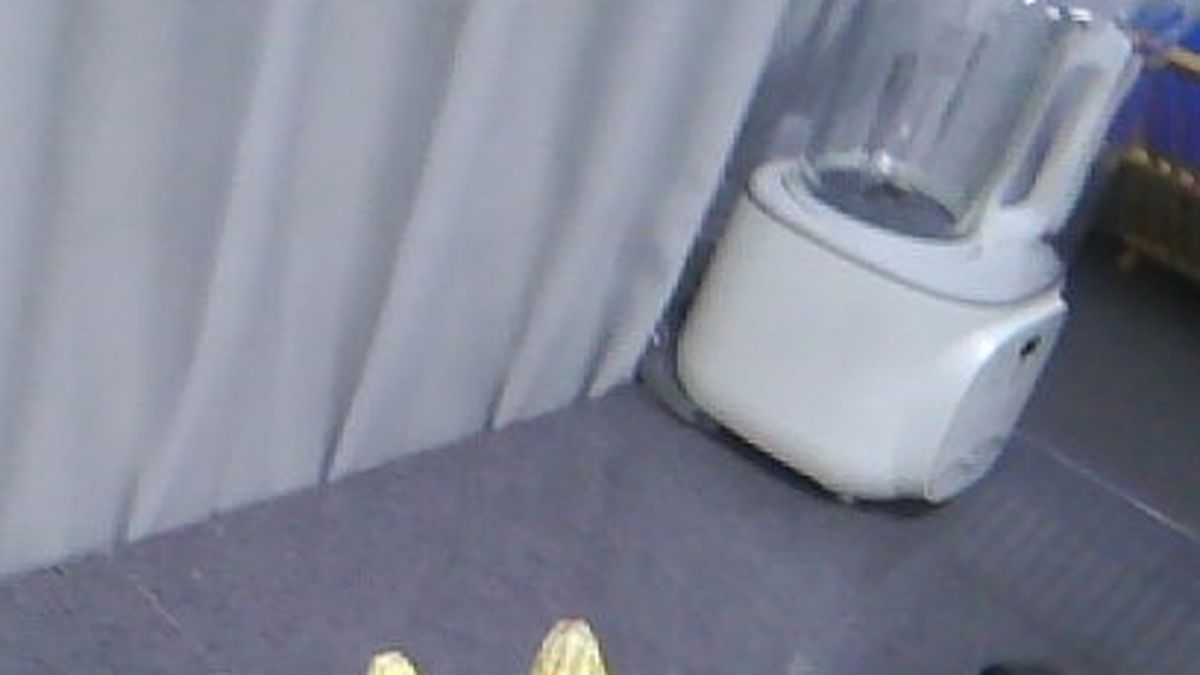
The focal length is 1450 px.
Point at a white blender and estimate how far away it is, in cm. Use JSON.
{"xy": [872, 327], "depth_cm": 89.3}
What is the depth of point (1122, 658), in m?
0.89
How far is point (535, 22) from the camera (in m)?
0.71
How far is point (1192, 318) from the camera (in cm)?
142.2
